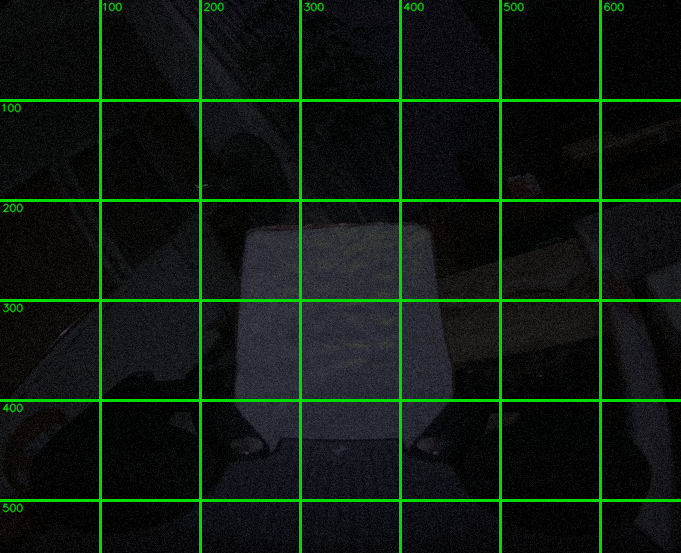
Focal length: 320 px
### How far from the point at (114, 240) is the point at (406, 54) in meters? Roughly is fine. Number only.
2.5

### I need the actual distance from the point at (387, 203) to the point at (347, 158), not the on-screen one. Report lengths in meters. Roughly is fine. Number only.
0.3

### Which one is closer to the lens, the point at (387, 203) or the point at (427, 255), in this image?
point at (427, 255)

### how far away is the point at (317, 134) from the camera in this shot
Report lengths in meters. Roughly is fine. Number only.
1.4

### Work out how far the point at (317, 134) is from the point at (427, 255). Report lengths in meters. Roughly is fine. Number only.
1.5

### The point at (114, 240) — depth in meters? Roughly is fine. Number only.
2.2

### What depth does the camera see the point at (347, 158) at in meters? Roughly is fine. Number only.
1.6

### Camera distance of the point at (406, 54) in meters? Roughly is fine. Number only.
1.2

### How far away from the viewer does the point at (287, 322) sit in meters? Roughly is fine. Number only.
0.1

